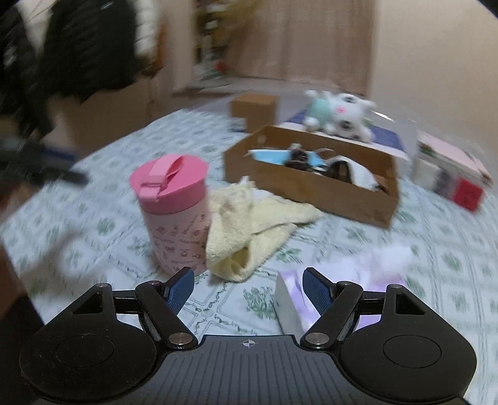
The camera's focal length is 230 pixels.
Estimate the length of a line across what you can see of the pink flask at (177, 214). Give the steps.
Actual size ~ 7.5 cm
Edge pixels: (142, 216), (208, 213)
Apparent size = sqrt((208 - 142)**2 + (216 - 213)**2) = 66 px
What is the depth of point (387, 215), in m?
0.34
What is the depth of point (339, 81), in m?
1.69
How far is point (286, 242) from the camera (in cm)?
34.6
